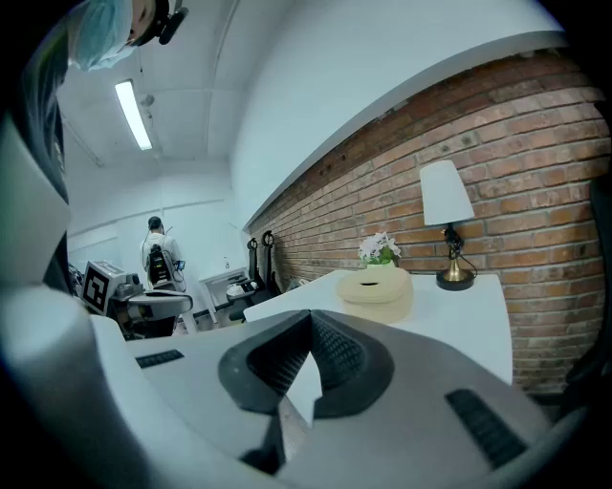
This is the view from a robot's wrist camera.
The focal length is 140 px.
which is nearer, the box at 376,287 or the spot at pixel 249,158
box at 376,287

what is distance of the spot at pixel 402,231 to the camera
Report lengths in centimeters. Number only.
55.4

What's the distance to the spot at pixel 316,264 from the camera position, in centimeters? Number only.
111.3

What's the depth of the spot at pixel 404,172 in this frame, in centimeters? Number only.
48.7

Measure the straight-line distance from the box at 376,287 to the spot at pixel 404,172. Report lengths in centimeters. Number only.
47.3

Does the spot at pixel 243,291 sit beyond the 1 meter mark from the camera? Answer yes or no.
Yes

